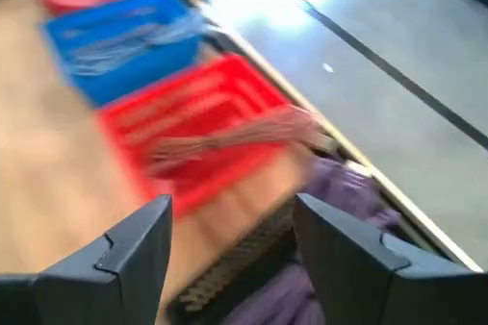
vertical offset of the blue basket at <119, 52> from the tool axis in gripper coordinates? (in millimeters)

Up 37 millimeters

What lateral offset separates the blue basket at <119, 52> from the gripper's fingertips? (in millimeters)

Left 113 millimeters

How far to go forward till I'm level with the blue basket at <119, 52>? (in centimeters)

28.0 centimeters

